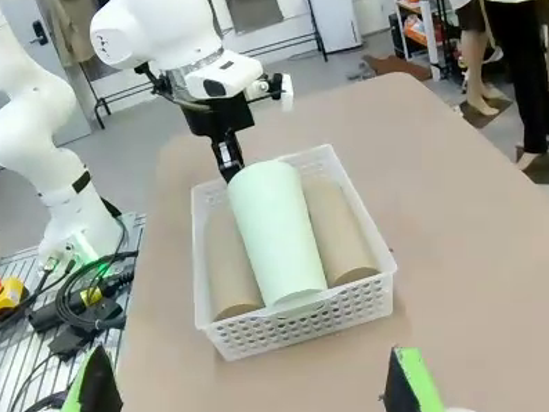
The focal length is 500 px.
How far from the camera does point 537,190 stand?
2.071ft

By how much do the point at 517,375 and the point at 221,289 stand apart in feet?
1.037

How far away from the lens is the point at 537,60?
182.2cm

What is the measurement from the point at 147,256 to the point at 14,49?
1.571 ft

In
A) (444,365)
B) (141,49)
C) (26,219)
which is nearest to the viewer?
(444,365)

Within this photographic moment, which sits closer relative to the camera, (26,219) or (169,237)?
(169,237)

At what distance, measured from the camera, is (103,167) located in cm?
322.1

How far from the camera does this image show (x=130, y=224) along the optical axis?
1112mm

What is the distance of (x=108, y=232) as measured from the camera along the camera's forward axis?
1029 millimetres

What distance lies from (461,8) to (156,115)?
2440 millimetres

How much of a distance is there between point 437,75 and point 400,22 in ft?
1.537

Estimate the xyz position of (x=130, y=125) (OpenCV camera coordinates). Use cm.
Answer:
(-111.2, -63.1, 375.2)

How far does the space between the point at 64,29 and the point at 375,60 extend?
2.338 metres

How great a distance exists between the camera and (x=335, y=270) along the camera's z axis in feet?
1.678

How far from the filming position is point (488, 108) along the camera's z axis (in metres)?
2.527

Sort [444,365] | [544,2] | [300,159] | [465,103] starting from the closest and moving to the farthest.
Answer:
[444,365] → [300,159] → [544,2] → [465,103]

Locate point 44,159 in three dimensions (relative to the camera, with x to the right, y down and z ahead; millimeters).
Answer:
(-427, -88, 867)

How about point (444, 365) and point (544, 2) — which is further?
point (544, 2)

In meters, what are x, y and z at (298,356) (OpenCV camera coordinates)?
(0.026, 0.160, 0.519)

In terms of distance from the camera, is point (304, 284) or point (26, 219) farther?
point (26, 219)

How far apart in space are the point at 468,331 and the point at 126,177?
2.742 m

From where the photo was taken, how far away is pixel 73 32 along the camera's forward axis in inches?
135.90

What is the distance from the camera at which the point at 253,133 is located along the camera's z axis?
40.41 inches
